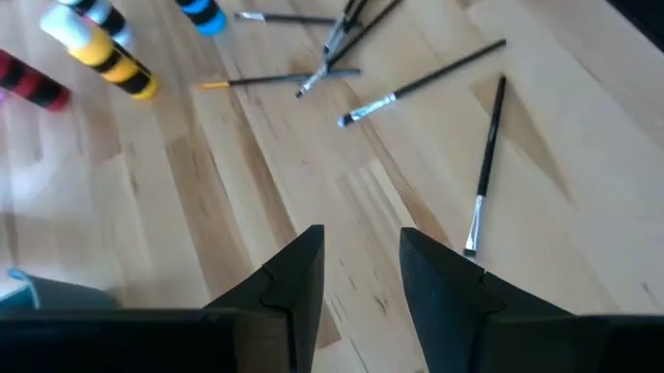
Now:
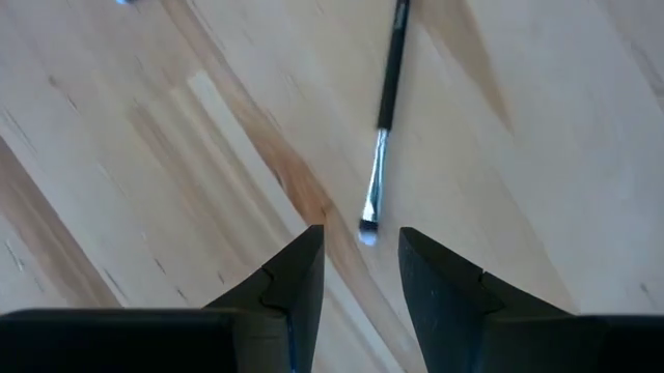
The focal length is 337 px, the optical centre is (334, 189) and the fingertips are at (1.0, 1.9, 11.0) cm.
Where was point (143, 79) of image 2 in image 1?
[346, 162]
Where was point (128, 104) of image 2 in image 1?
[337, 174]
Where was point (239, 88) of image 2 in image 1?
[395, 168]
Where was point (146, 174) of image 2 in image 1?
[341, 211]
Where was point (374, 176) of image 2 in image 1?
[473, 223]
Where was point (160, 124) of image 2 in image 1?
[352, 185]
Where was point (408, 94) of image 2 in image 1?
[497, 176]
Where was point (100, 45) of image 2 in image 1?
[329, 146]
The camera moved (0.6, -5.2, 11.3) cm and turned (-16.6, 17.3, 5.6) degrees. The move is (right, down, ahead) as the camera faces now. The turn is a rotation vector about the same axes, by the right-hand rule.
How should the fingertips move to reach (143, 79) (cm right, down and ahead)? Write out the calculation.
Same point in image 1: (346, 162)
Lens distortion: small
Without the rotation = (346, 162) rotated by (16.6, -17.3, -5.6) degrees = (230, 59)
Parallax in x = 230 - 143 = 87 px
Pixels from centre = 230 - 334 = -104 px
Depth = (focal length * move right - pixels from centre * move ahead) / parallax = (337 * 0.6 - (-104) * 11.3) / 87 = (202.2 - (-1175.2)) / 87 = 1377.4 / 87 = 15.8 cm
Right of the camera = (x - centre x) * depth / focal length = (143 - 334) * 15.8 / 337 = -9.0 cm
Down from the camera = (y - centre y) * depth / focal length = (79 - 189) * 15.8 / 337 = -5.2 cm
Offset = (right, down, depth) - fingertips = (-9.0, -5.2, 15.8) - (1.0, 1.9, 11.0) = (-10.0, -7.1, 4.8) cm
Would closing now pinch that exact spot? no
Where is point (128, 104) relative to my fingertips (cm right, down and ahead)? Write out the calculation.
Same point in image 1: (337, 174)
Lens distortion: small
Without the rotation = (337, 174) rotated by (16.6, -17.3, -5.6) degrees = (222, 73)
Parallax in x = 222 - 128 = 94 px
Pixels from centre = 222 - 334 = -112 px
Depth = (focal length * move right - pixels from centre * move ahead) / parallax = (337 * 0.6 - (-112) * 11.3) / 94 = (202.2 - (-1265.6)) / 94 = 1467.8 / 94 = 15.6 cm
Right of the camera: about -9.7 cm
Down from the camera: about -4.0 cm
Offset = (right, down, depth) - fingertips = (-9.7, -4.0, 15.6) - (1.0, 1.9, 11.0) = (-10.7, -5.9, 4.6) cm
Would closing now pinch that exact spot? no
